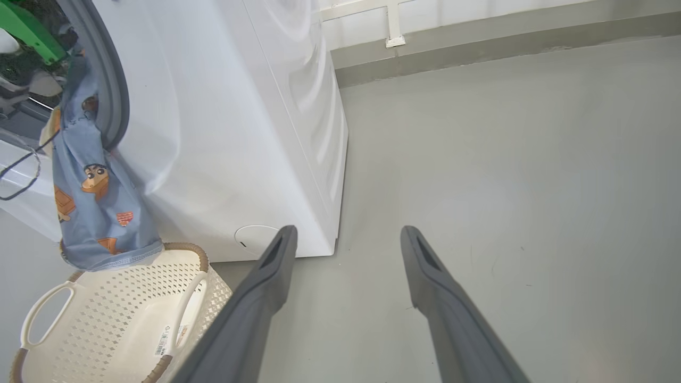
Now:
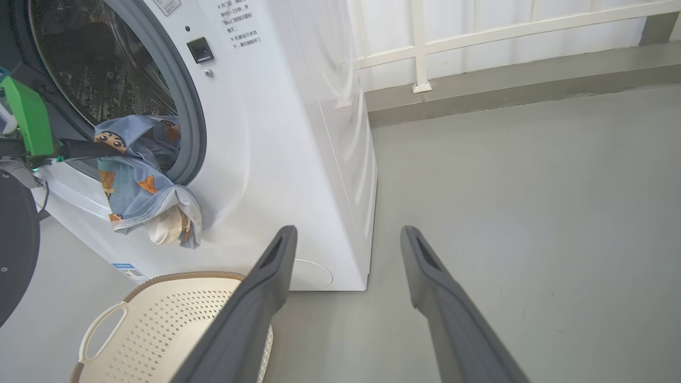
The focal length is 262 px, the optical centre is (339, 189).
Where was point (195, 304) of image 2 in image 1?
[152, 279]
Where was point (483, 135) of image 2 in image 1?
[458, 92]
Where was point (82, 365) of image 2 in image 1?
[25, 351]
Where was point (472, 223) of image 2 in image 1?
[444, 181]
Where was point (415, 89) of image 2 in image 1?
[388, 44]
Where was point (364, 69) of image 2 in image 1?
[332, 21]
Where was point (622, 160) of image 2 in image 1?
[596, 113]
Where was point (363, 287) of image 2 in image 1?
[330, 252]
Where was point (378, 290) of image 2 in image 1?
[348, 254]
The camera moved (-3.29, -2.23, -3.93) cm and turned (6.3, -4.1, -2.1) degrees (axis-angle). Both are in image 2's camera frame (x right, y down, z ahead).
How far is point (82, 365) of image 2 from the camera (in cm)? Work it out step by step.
In image 1: (25, 351)
Lens distortion: too large to triangulate
Estimated depth ~ 39.2 cm
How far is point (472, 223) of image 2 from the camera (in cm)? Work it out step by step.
In image 1: (444, 181)
Lens distortion: small
With the camera's turn undone = (444, 181) rotated by (-6.3, 4.1, 2.1) degrees = (467, 214)
Disparity in y = 214 - 223 = -9 px, too small to triangulate
Estimated depth ~ 57.2 cm
